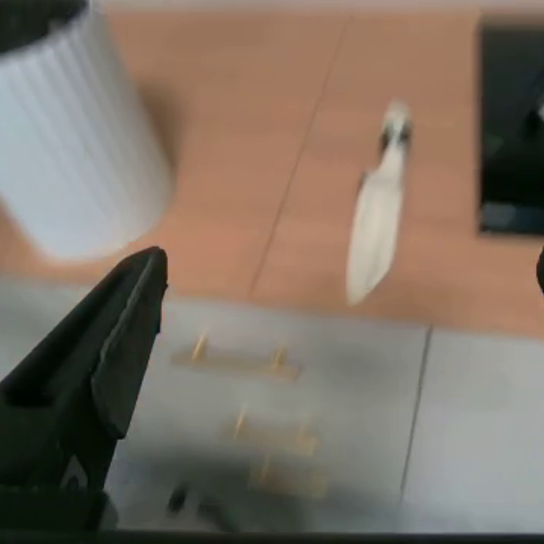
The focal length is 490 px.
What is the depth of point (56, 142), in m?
0.396
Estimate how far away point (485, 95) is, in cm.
62.2
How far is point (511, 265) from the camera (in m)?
0.466
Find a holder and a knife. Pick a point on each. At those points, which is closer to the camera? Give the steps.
Holder: pixel (43, 123), depth ≈ 38.0 cm
Knife: pixel (378, 204), depth ≈ 50.2 cm
Compare the depths: 38.0 < 50.2
Answer: holder
